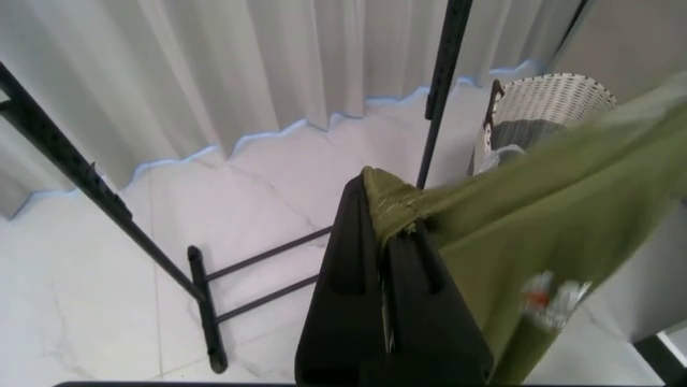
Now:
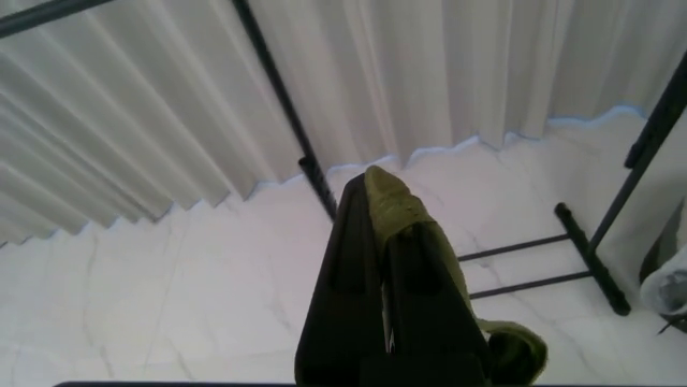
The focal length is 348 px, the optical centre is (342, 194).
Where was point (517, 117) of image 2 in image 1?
[339, 97]
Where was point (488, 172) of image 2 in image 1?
[318, 153]
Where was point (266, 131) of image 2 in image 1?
hidden
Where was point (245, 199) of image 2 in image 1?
[11, 217]
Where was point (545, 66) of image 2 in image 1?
[354, 40]
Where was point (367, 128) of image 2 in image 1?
[178, 112]
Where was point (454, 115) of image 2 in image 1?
[276, 95]
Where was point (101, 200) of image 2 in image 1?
out of view
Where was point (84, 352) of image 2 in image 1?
out of view
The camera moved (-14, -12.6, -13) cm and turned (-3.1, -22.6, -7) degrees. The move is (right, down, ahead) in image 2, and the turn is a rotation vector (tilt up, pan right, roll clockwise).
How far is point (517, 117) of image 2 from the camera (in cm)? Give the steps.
Match in image 1: (339, 97)
Lens distortion: small
Without the rotation = (339, 97) rotated by (3.1, 22.6, 7) degrees = (499, 76)
Disparity in y = 76 − 117 = -41 px
Pixels from centre = 76 − 194 = -118 px
Depth = (focal length × move down − pixels from centre × move ahead) / disparity = (348 × (-12.6) − (-118) × (-13)) / (-41) = (-4384.8 − 1534) / (-41) = -5918.8 / (-41) = 144.4 cm
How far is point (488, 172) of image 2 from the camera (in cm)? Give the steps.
Match in image 1: (318, 153)
Lens distortion: small
Without the rotation = (318, 153) rotated by (3.1, 22.6, 7) degrees = (467, 137)
Disparity in y = 137 − 172 = -35 px
Pixels from centre = 137 − 194 = -57 px
Depth = (focal length × move down − pixels from centre × move ahead) / disparity = (348 × (-12.6) − (-57) × (-13)) / (-35) = (-4384.8 − 741) / (-35) = -5125.8 / (-35) = 146.5 cm
